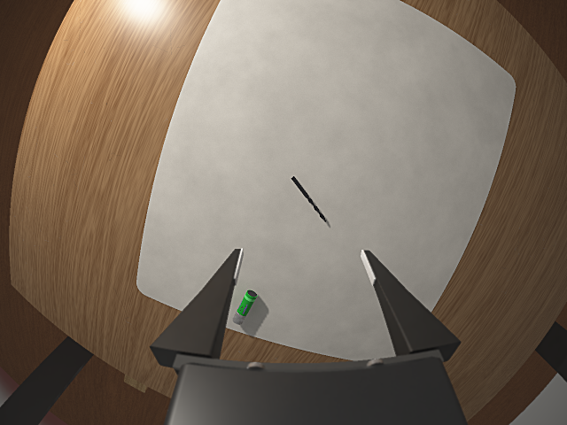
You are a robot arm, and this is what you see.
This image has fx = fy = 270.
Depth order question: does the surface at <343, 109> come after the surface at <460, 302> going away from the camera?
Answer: No
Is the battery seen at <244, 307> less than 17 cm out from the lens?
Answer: No
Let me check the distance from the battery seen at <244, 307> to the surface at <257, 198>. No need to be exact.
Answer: 14 cm
